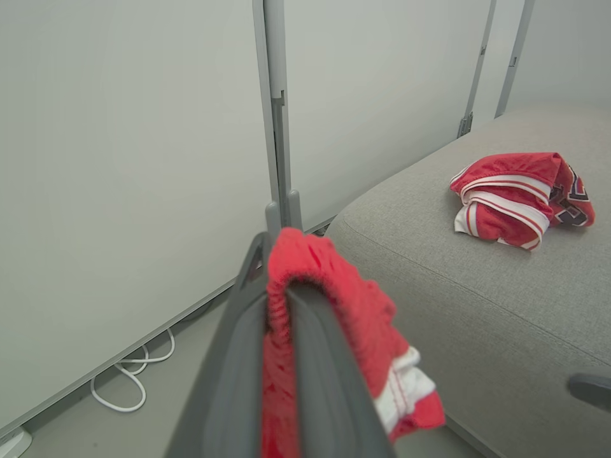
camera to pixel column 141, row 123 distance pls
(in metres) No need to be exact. 0.49 m or so.
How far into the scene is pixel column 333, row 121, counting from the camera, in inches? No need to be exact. I'd say 33 in.
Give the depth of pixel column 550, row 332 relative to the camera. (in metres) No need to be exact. The depth is 0.35 m.
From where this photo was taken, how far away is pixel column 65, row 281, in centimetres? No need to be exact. 50 cm or so.
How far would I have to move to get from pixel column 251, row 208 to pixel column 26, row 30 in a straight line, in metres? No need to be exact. Approximately 0.50 m.
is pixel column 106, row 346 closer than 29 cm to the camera No
